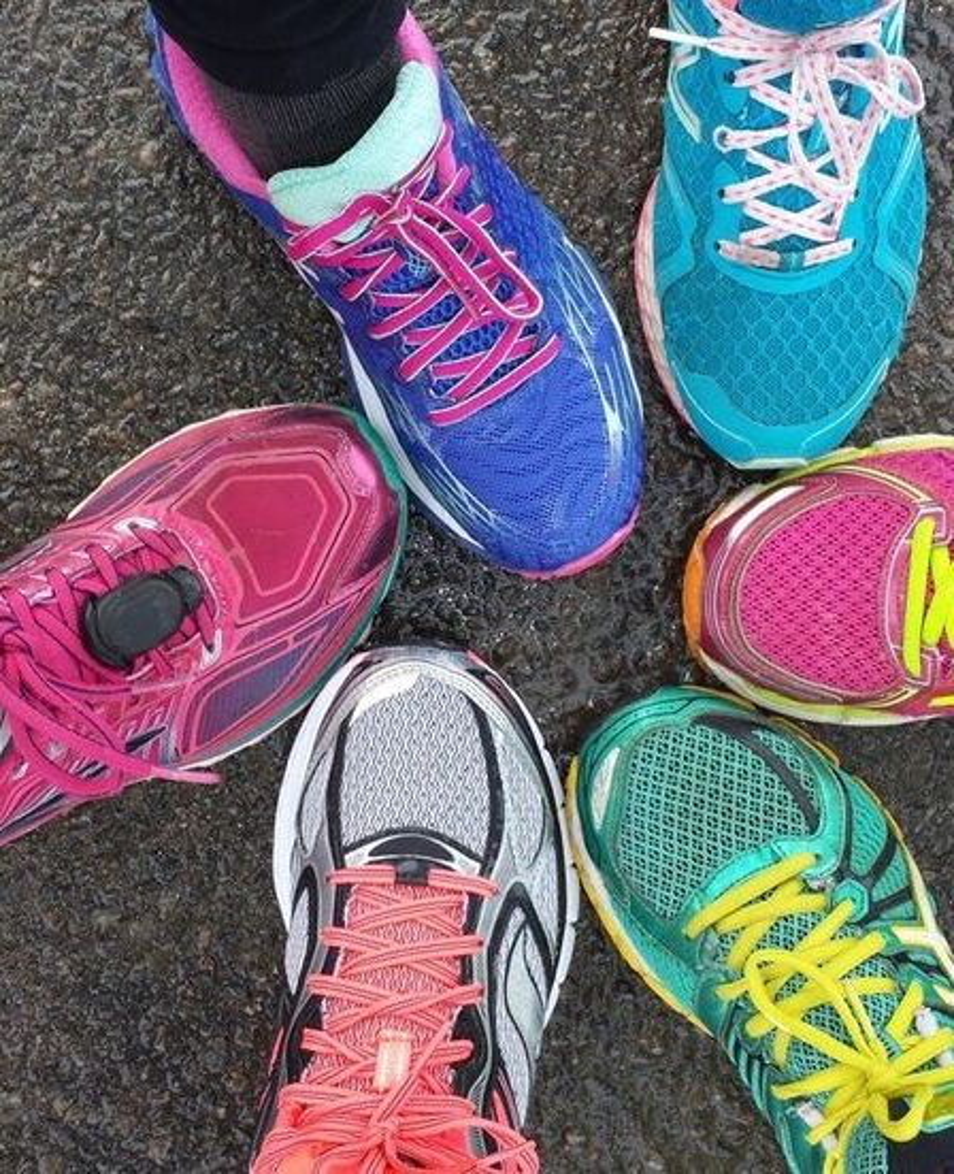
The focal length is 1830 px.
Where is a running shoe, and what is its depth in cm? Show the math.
Location: (454, 320)
Edge pixels: (152, 22), (612, 550)
Apparent span = √((612 - 152)² + (550 - 22)²) = 700 px
Real span ≈ 24.1 cm
Depth = focal length · real span / apparent span = 1830 · 24.1 / 700 = 63.0 cm
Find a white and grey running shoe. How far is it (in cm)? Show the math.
Location: (416, 921)
Edge pixels: (395, 1168), (437, 648)
Apparent span = √((437 - 395)² + (1168 - 648)²) = 522 px
Real span ≈ 18.8 cm
Depth = focal length · real span / apparent span = 1830 · 18.8 / 522 = 65.9 cm
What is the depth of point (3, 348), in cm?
69.8
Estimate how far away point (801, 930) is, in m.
0.663
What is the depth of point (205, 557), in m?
0.647
